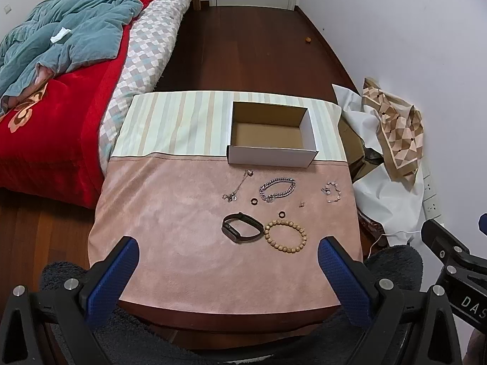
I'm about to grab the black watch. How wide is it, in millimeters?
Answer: 73 mm.
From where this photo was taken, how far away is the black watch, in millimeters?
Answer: 394 mm.
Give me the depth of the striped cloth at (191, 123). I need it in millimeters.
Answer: 499 mm.
